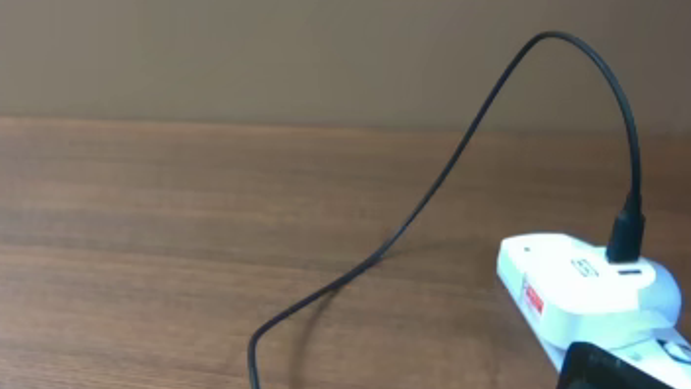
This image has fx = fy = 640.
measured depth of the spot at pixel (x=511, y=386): 34.8 centimetres
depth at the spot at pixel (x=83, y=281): 40.3 centimetres
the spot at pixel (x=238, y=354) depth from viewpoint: 35.6 centimetres
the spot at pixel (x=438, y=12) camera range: 57.4 centimetres
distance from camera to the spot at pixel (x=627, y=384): 8.7 centimetres
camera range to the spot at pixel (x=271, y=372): 34.6 centimetres
